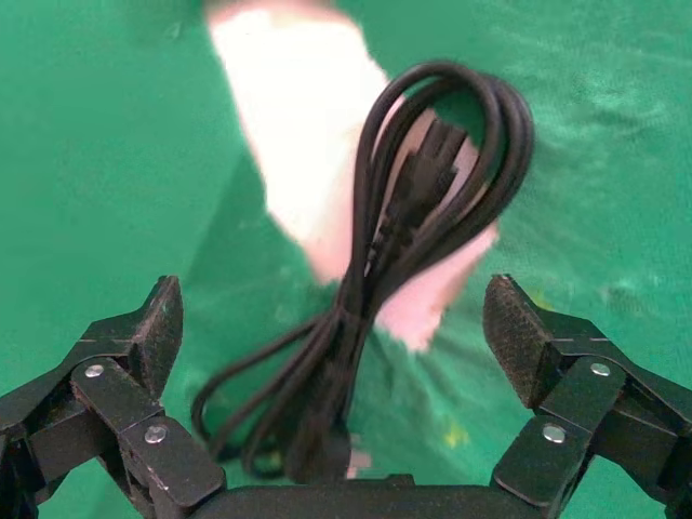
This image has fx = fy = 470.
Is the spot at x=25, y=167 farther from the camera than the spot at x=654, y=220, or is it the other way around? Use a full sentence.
Between the spot at x=25, y=167 and the spot at x=654, y=220, the greater distance from the camera belongs to the spot at x=25, y=167.
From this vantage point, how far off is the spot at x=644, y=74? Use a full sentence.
From the lens, the spot at x=644, y=74 is about 18.2 cm away.
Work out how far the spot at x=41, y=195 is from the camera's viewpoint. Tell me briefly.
The scene depth at the spot at x=41, y=195 is 23.2 cm.
